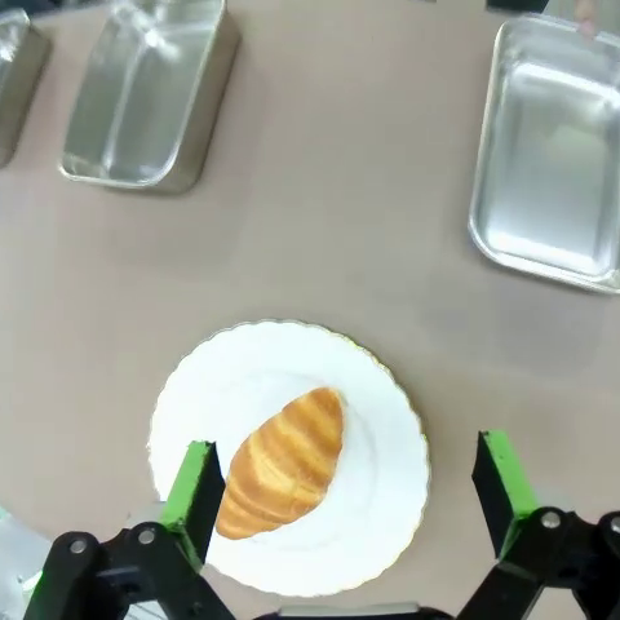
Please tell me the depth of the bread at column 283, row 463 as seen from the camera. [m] about 0.303 meters
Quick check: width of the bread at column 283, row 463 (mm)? about 71 millimeters
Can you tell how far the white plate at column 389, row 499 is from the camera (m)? about 0.318 meters
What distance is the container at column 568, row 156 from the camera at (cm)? about 30.1 centimeters
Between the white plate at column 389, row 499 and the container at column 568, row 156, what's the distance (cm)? about 28.6 centimeters
